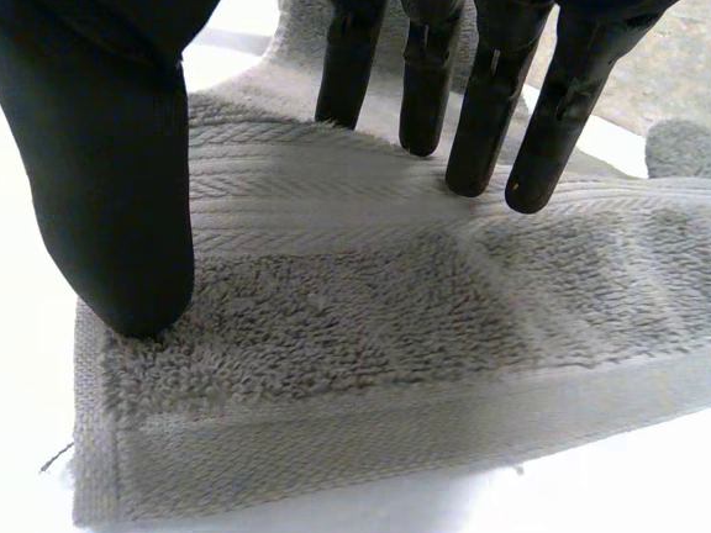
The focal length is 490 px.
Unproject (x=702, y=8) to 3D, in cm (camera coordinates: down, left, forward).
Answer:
(-31.8, -42.7, 60.4)

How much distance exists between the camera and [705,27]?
0.60 metres

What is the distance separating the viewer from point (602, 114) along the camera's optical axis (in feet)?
2.31

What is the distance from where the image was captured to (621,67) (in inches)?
26.75

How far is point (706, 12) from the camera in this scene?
60.2 centimetres

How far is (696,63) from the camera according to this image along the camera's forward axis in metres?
0.61

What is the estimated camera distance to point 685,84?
0.63 meters

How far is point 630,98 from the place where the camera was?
0.68 meters

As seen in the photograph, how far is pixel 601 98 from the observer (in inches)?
27.78
